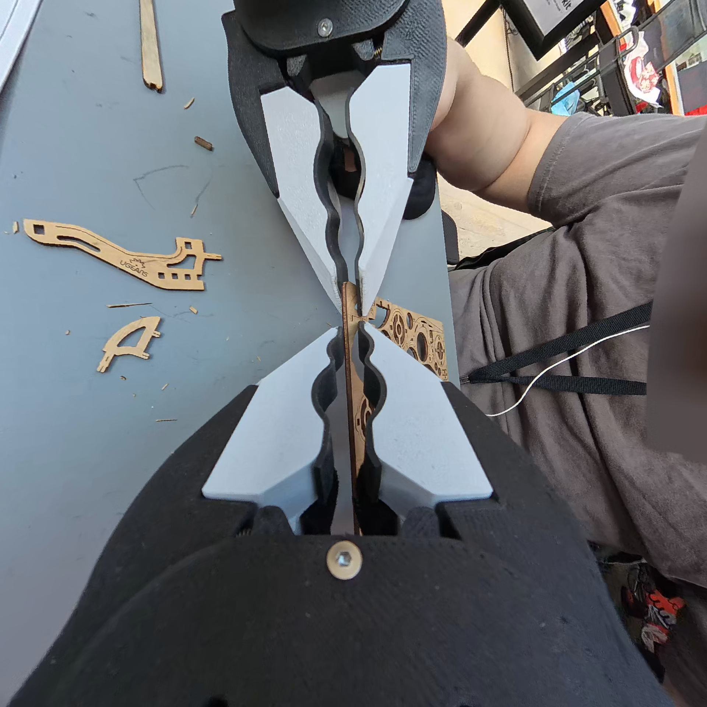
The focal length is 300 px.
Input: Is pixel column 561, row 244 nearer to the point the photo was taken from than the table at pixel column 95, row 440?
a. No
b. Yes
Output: a
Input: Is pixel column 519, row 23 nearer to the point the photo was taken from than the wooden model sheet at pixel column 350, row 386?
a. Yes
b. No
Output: b
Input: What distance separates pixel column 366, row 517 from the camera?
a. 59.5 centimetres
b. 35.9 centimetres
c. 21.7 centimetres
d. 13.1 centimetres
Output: d
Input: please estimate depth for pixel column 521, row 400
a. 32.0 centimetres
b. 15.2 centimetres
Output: a
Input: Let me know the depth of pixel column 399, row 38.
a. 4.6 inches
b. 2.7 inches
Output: a
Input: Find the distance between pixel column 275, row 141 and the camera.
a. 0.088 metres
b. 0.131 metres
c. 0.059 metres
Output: b
